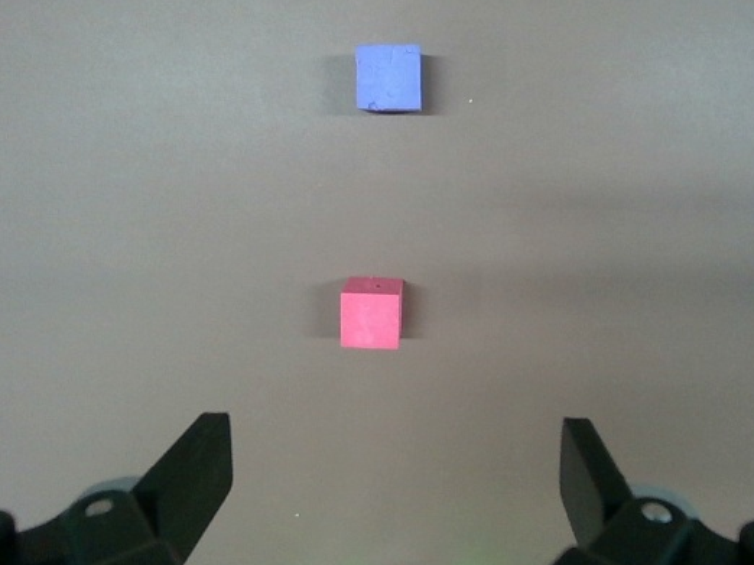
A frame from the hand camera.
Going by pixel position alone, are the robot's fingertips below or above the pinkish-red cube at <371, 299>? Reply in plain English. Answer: In the image, the robot's fingertips are below the pinkish-red cube at <371, 299>.
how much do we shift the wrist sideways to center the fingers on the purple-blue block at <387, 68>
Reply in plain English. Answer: About 3.2 centimetres to the left.
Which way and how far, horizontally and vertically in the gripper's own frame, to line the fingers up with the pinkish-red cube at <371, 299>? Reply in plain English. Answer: Shift 5.1 centimetres to the left and 3.6 centimetres down.
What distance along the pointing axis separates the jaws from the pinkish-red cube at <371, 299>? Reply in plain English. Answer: 40.1 centimetres ahead.
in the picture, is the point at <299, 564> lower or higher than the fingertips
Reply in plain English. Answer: In the picture, the point at <299, 564> appears lower than the fingertips.
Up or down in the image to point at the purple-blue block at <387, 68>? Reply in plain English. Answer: In the picture, up.
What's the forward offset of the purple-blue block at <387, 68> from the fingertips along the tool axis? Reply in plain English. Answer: Still 38.0 centimetres.
